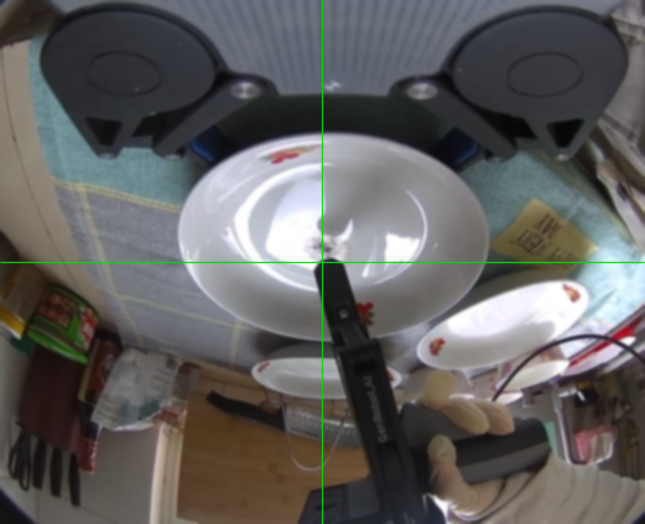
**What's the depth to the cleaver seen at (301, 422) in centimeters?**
~41.3 cm

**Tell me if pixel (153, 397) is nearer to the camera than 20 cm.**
No

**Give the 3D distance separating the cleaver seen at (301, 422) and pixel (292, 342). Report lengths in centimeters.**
~19.0 cm

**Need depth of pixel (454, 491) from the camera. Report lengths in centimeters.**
~12.3 cm

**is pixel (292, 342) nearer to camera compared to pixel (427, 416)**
No

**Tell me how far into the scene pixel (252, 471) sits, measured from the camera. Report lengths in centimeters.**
~36.7 cm

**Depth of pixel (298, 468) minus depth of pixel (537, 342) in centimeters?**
~11.7 cm

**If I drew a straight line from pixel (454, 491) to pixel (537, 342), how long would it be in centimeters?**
~22.7 cm

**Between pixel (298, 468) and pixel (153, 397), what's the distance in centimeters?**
~25.7 cm

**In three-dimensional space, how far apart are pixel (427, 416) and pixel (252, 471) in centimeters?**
~37.7 cm

